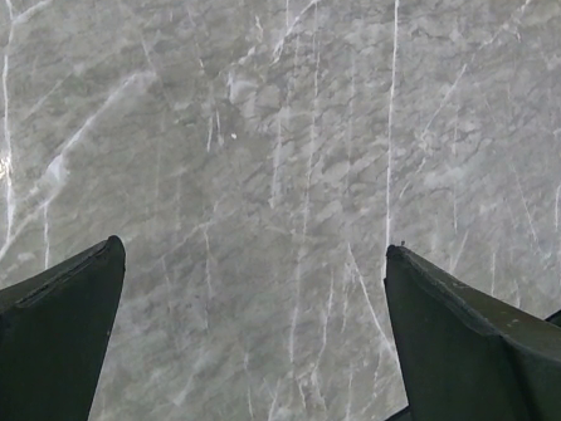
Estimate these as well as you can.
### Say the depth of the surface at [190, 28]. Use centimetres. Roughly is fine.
Close to 34 centimetres.

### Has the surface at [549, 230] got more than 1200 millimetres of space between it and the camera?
nope

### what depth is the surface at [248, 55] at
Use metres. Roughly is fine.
The surface at [248, 55] sits about 0.36 metres away.

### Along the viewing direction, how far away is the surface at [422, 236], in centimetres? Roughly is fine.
I'd estimate 43 centimetres.

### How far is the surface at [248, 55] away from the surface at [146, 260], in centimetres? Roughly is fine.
My estimate is 17 centimetres.

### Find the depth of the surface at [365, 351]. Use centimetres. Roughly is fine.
Estimated at 40 centimetres.

